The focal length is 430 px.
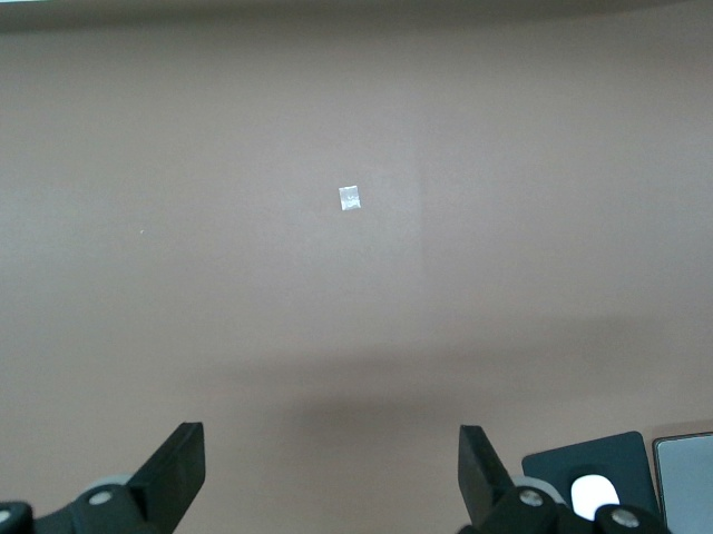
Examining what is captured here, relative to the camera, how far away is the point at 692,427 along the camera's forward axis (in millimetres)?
560

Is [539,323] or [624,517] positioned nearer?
[624,517]

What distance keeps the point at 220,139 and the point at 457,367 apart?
43.1 centimetres

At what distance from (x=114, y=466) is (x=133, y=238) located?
0.311m

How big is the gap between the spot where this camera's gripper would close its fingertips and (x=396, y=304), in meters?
0.406

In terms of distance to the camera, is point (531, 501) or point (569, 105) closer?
point (531, 501)

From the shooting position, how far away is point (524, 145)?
1.819ft

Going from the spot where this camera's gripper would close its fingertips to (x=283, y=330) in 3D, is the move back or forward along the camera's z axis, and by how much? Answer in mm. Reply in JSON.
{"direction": "forward", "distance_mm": 405}

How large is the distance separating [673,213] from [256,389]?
0.591 meters

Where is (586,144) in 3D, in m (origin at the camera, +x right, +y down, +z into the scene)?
(0.292, -0.165, 0.553)

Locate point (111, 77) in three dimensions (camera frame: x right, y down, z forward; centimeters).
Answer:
(-32.6, -25.6, 56.2)

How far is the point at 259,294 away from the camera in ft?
1.867

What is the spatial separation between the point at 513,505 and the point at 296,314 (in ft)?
1.580

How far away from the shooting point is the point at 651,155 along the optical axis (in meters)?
0.551

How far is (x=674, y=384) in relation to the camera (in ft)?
1.836

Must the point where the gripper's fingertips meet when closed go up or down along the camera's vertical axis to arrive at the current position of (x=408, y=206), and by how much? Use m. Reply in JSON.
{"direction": "up", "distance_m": 0.147}

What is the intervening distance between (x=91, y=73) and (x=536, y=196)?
0.603 metres

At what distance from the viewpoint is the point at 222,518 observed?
1.901 feet

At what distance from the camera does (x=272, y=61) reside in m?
0.557

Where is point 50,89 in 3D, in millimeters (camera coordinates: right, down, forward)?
(-408, -241, 565)

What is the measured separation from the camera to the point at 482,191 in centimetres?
55.8

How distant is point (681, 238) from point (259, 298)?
555 millimetres

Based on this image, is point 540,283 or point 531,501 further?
point 540,283

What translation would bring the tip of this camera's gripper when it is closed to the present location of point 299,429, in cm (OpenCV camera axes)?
(-7.1, 14.9, 40.9)

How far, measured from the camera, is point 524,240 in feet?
1.833
